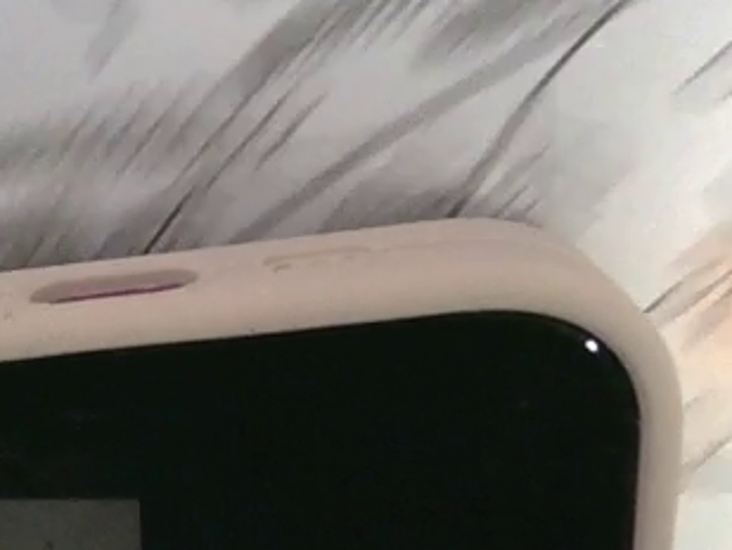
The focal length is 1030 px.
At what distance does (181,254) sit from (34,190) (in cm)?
1.2

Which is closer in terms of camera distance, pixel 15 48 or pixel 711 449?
pixel 15 48

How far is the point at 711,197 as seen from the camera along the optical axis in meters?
0.082

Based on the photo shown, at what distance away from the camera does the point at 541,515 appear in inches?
3.01

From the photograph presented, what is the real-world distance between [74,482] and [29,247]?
0.72 inches

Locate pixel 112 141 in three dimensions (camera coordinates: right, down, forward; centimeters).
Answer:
(-1.9, -1.0, 7.4)

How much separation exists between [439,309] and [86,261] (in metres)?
0.027

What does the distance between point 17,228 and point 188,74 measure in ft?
0.057

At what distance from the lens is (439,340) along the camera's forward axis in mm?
70

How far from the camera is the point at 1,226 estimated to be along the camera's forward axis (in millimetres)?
75

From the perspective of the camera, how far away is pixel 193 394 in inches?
2.75

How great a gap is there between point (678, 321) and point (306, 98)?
3.5 centimetres

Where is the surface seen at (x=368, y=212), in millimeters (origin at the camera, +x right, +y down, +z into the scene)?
(0, -5, 79)

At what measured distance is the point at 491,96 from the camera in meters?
0.077

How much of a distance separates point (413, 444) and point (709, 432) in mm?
31

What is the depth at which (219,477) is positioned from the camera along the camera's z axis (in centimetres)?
7.2

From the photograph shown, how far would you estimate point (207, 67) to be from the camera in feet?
0.239

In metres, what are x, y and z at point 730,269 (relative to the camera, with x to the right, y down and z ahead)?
(0.027, 0.000, 0.085)

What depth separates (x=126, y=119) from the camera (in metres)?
0.073
